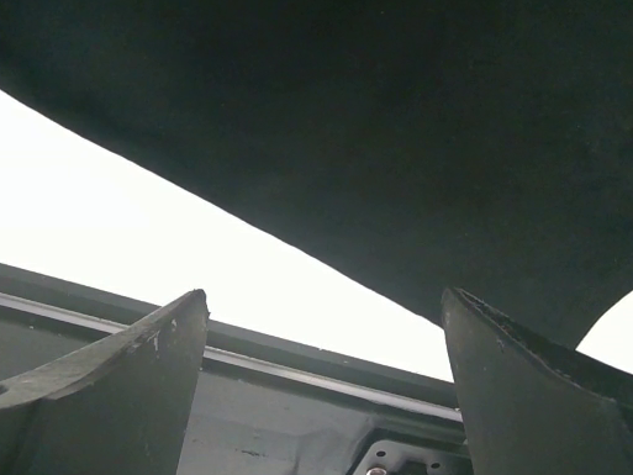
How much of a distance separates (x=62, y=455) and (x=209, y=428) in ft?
0.84

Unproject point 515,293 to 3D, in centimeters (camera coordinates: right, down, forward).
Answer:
(10.5, 2.9, 25.1)

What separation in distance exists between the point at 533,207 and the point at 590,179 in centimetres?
2.7

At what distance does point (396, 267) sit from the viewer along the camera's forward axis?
0.24 meters

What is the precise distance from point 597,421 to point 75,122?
0.712 ft

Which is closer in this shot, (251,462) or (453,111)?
(453,111)

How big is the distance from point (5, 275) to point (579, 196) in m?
0.29

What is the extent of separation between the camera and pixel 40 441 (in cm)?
6.4

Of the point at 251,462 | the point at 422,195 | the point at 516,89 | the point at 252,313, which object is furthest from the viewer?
the point at 251,462

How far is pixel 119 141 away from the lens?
214mm

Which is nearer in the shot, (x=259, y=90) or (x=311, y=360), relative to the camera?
(x=259, y=90)

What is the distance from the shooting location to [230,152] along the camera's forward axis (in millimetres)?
216

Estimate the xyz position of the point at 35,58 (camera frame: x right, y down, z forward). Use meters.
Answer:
(-0.114, -0.073, 0.197)

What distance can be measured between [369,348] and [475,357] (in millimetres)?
161

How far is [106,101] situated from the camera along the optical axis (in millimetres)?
206

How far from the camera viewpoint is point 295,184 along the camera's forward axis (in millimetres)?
223

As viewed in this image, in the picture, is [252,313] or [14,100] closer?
[14,100]

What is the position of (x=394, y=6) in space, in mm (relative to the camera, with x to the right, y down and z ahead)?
(30, -89, 186)

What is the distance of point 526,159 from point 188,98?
151 mm

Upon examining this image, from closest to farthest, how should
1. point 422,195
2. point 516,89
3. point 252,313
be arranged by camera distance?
1. point 516,89
2. point 422,195
3. point 252,313

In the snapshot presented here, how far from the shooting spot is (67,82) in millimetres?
201

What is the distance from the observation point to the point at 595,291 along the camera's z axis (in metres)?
0.25

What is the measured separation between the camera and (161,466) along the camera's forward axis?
108mm
